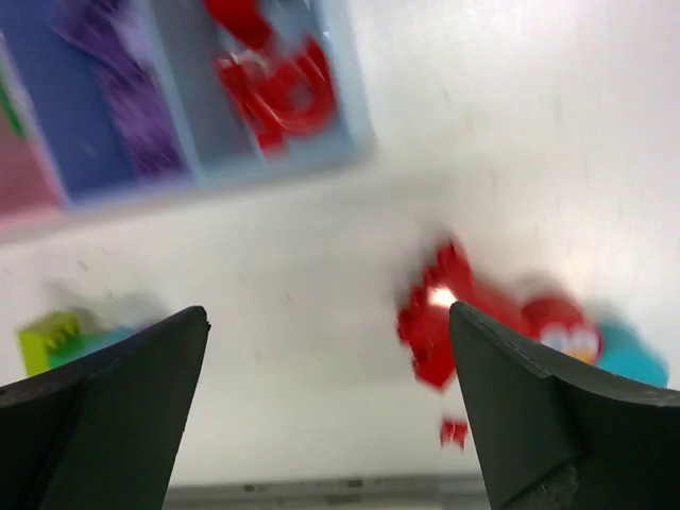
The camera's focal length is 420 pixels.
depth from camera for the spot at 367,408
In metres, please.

Looks like 0.299 m.

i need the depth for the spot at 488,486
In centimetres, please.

Around 11.1 cm.

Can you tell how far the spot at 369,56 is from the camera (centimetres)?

Around 22.2 cm.

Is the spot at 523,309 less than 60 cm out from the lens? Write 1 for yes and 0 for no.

1

